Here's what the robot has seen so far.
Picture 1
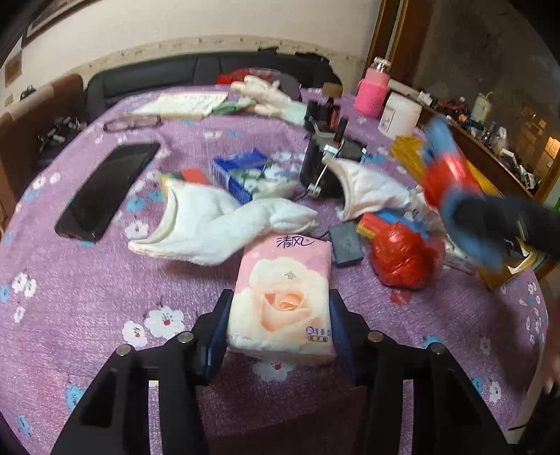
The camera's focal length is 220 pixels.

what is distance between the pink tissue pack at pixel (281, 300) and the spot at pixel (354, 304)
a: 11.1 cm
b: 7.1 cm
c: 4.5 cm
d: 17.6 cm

b

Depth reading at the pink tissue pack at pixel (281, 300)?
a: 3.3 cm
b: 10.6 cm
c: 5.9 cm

b

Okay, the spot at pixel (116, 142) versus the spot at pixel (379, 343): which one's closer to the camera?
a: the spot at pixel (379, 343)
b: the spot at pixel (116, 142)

a

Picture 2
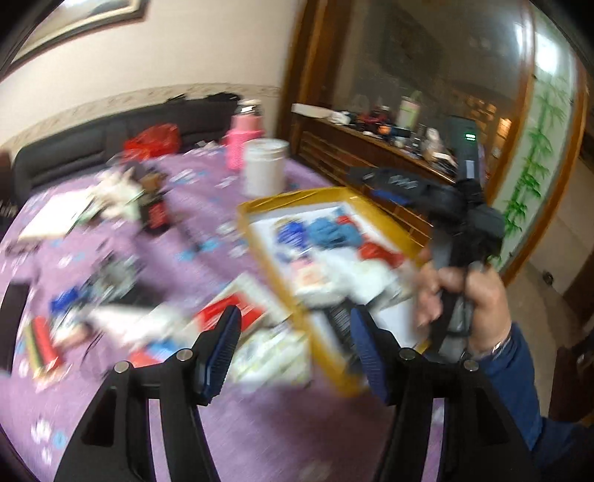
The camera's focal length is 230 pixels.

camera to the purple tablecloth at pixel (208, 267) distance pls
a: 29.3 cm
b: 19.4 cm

a

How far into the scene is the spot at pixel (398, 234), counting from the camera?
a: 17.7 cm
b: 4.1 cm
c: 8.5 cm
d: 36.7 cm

d

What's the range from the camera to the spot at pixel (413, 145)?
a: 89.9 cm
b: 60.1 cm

a

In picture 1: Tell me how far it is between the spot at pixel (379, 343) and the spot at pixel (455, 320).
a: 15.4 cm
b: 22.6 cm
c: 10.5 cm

a

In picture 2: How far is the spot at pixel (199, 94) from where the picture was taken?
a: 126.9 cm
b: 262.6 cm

a

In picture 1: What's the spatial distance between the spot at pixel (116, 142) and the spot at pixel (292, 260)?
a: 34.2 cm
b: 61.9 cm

a

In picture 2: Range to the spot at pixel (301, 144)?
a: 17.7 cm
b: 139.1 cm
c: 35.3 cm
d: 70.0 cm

b

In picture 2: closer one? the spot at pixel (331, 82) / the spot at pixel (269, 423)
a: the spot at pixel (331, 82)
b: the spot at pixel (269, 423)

b

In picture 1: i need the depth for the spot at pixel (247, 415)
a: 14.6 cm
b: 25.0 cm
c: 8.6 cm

c

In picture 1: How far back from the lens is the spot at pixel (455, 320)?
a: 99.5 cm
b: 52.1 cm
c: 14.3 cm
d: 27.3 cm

c

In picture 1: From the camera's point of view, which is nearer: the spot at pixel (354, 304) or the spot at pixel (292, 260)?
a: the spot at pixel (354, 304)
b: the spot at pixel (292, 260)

b

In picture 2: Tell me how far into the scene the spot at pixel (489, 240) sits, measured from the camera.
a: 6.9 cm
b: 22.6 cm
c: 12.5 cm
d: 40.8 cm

c

